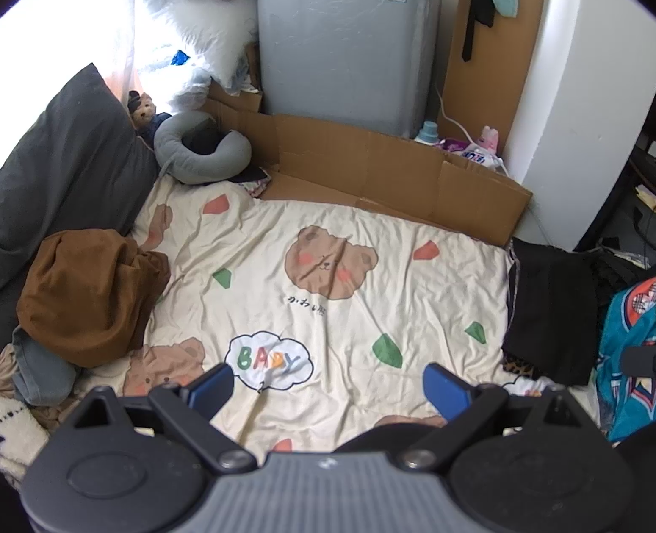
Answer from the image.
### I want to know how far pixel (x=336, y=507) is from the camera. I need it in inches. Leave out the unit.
1.7

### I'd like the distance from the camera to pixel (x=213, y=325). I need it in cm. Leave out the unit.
62.5

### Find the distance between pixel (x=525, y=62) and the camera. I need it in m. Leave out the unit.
0.654

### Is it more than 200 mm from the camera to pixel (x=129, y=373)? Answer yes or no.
yes

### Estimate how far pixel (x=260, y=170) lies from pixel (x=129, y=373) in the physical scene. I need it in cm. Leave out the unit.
70.6

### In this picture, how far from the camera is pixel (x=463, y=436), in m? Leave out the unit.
0.065

